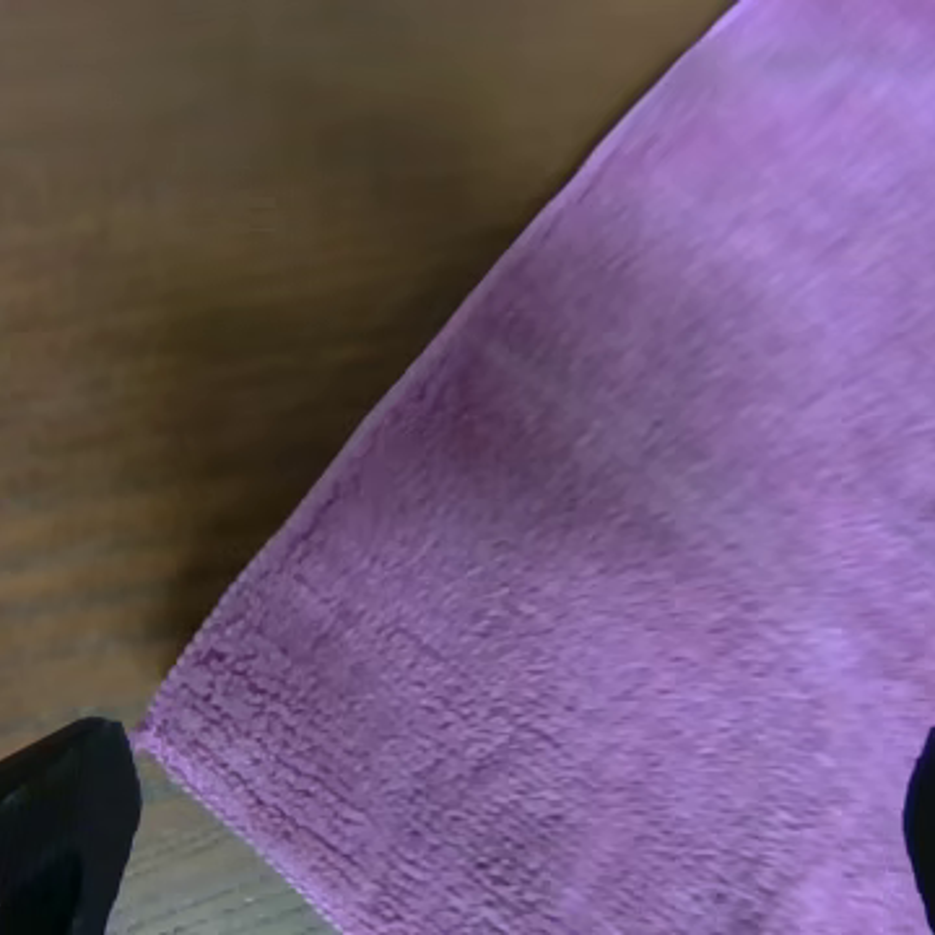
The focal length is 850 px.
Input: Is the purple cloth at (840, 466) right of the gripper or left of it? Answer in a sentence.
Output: In this image, the purple cloth at (840, 466) sits on the gripper's right.
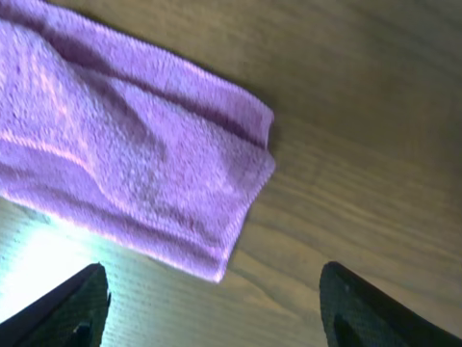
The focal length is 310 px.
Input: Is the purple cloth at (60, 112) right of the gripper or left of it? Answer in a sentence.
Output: In this image, the purple cloth at (60, 112) sits on the gripper's left.
